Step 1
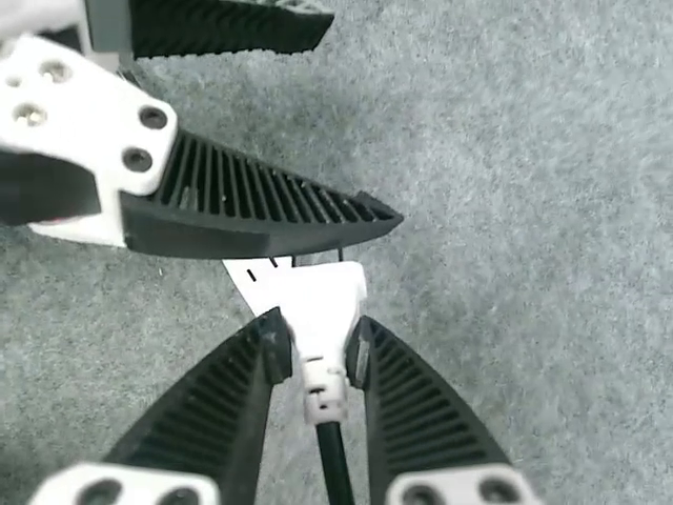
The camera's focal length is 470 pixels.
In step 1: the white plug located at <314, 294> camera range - 11.9 cm
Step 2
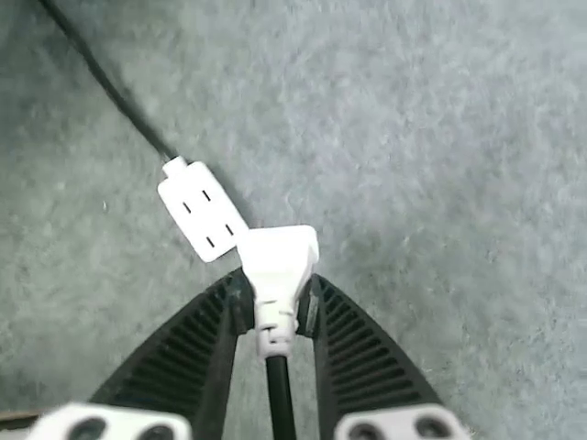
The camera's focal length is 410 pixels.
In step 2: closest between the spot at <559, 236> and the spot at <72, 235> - The spot at <72, 235>
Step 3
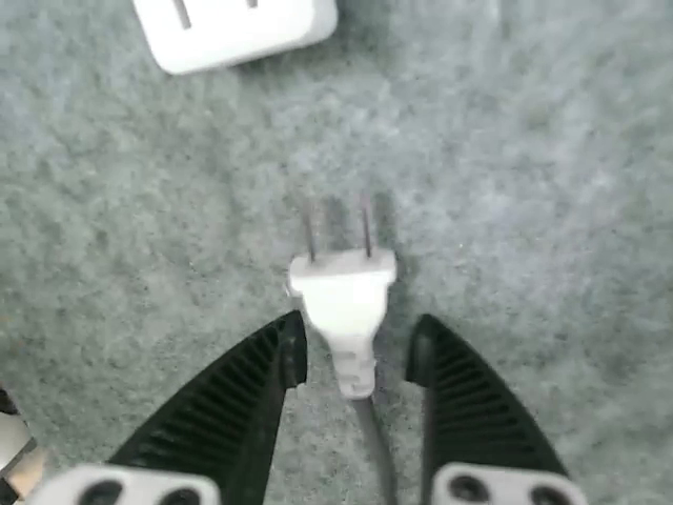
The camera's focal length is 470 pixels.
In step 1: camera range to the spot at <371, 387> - 10.1 cm
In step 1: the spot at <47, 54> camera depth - 8.0 cm
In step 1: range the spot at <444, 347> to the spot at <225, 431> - 19.8 cm
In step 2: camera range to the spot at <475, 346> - 29.0 cm
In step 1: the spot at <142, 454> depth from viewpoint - 7.8 cm
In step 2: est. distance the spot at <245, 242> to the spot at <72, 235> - 14.3 cm
